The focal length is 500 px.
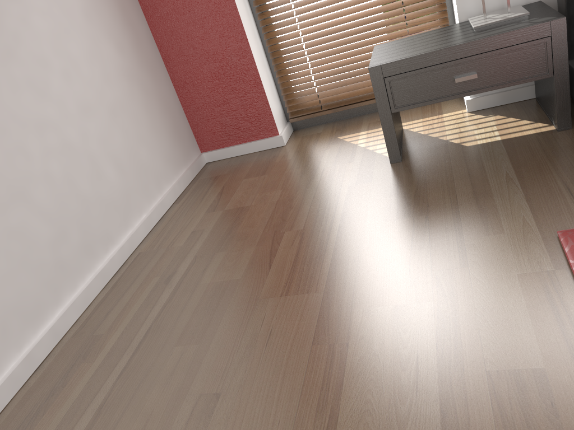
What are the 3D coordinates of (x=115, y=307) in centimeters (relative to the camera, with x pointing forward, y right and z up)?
(179, -62, -33)

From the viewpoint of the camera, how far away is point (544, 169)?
1716 mm

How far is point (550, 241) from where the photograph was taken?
1.38 meters

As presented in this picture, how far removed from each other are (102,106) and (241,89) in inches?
31.2

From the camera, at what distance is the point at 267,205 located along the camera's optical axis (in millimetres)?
2156

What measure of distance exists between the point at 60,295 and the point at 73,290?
0.07 metres

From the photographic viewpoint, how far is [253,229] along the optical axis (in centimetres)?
200

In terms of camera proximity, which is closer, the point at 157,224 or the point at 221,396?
the point at 221,396

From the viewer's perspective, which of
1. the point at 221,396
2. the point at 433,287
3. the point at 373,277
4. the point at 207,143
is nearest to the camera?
the point at 221,396

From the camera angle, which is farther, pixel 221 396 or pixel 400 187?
pixel 400 187

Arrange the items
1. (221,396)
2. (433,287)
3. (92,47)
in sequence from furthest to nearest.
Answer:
(92,47)
(433,287)
(221,396)

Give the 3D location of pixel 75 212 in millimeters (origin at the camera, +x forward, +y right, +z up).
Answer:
(1904, -808, 10)

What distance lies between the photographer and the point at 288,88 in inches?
111

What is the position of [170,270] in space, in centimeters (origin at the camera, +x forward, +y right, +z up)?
(191, -45, -21)

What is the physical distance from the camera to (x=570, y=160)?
1713 mm

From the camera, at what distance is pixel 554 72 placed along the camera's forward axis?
183 centimetres

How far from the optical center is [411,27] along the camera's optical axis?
2531mm

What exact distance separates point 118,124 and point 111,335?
1.02m

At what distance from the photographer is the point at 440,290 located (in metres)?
1.34

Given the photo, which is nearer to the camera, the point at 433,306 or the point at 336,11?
the point at 433,306

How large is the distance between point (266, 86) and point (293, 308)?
1.58 metres

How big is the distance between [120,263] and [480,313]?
56.8 inches

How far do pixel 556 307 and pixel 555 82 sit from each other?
104 centimetres
